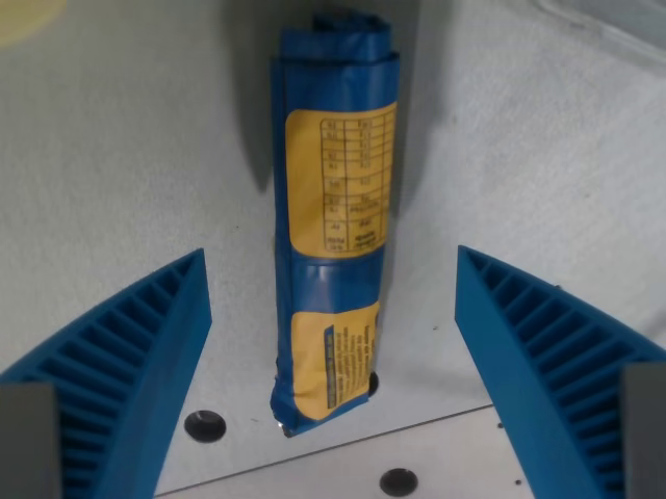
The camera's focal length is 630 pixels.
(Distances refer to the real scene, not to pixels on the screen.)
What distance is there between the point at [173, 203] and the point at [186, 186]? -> 0.9 centimetres
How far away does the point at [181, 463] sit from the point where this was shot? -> 28.8 centimetres
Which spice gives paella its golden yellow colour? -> Saffron
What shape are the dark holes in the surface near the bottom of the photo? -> The dark holes are round.
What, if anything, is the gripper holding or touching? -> The gripper is open and doesn't appear to be holding or touching anything.
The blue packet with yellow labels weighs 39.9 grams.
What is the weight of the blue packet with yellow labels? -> 39.9 grams
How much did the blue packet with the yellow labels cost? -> I can't tell the price of the packet from this photo.
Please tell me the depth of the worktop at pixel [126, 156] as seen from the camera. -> 22.2 centimetres
